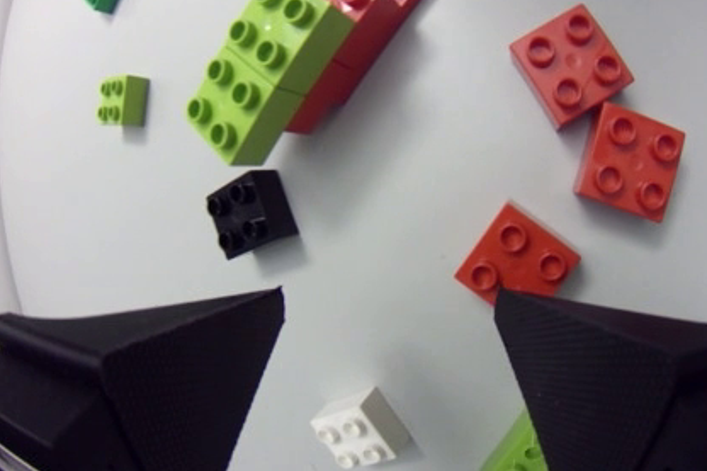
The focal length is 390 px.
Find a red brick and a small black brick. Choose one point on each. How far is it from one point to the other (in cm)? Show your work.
Red brick: pixel (517, 254), depth ≈ 11.9 cm
Small black brick: pixel (252, 213), depth ≈ 15.6 cm
Offset in the image plane ≈ 10.0 cm
Depth offset = 15.6 - 11.9 = 3.7 cm
Straight-line distance = √(offset in the image plane² + depth offset²) = √(10.0² + 3.7²) = 10.7 cm
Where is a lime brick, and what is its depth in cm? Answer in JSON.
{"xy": [515, 468], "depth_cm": 12.0}
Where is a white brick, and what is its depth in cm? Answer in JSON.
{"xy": [362, 429], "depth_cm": 14.4}
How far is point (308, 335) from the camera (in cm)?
17.3
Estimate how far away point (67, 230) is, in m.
0.26
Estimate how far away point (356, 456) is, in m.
0.15
